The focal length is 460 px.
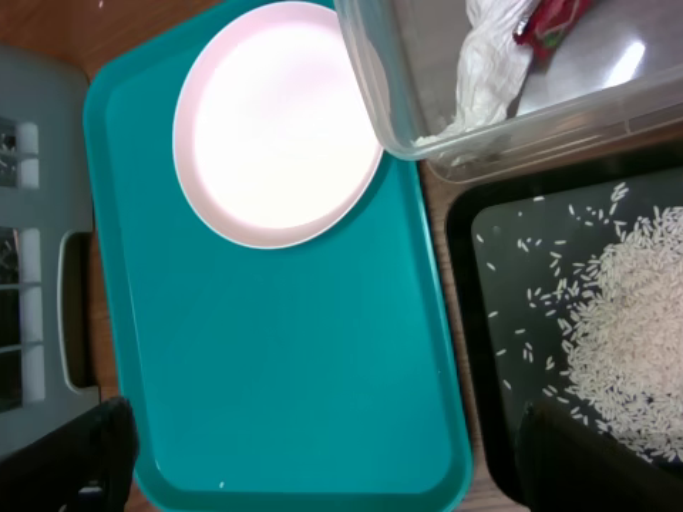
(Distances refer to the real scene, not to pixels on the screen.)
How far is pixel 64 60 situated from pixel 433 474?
20.71 inches

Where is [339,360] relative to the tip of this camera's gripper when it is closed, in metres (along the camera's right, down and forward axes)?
(0.002, 0.044, 0.252)

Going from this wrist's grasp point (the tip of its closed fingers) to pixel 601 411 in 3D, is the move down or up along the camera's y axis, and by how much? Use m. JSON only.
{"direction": "down", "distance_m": 0.059}

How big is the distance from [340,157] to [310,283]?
0.323ft

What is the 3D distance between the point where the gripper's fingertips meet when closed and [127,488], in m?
0.042

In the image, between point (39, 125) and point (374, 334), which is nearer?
point (374, 334)

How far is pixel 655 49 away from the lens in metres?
0.269

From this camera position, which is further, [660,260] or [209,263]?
[209,263]

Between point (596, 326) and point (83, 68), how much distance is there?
1.684 ft

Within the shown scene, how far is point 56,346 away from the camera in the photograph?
0.412 metres

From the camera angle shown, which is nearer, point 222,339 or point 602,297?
point 602,297

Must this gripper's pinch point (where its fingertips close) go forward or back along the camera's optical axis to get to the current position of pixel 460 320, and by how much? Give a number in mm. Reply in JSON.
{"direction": "forward", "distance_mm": 216}

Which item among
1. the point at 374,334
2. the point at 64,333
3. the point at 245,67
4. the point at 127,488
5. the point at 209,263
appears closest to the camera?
the point at 127,488

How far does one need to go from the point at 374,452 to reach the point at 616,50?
30.4cm

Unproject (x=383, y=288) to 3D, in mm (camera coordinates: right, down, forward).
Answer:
(30, 23, 334)

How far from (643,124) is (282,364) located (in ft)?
0.954

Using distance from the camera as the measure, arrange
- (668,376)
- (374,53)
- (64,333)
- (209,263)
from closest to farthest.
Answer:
1. (374,53)
2. (668,376)
3. (209,263)
4. (64,333)

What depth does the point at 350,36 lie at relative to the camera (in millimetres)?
234

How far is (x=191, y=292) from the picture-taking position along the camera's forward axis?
1.316 ft

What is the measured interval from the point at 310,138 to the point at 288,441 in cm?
23.8

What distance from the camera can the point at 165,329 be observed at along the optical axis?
0.413 meters

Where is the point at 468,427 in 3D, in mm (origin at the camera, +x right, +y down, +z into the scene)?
(84, 113, 307)

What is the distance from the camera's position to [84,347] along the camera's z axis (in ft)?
1.469

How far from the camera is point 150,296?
1.377 ft

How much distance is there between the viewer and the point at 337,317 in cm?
34.7

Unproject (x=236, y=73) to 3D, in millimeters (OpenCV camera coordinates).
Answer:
(-86, -149, 372)

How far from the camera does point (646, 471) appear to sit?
0.065 m
